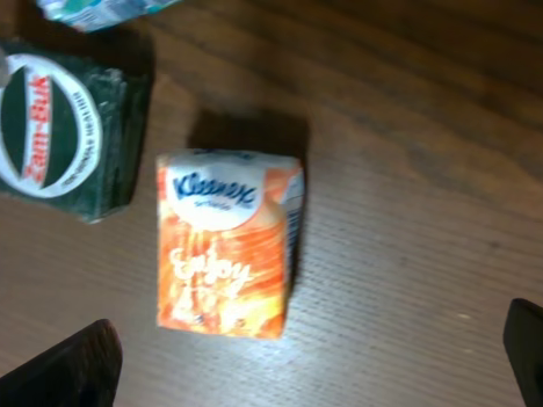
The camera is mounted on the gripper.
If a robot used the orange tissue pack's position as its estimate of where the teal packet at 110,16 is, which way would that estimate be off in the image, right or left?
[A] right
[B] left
A
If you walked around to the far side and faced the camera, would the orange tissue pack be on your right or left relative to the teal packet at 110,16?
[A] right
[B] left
B
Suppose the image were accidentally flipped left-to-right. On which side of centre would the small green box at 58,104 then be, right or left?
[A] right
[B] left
A
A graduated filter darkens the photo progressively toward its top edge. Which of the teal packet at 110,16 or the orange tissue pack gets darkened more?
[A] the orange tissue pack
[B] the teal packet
B
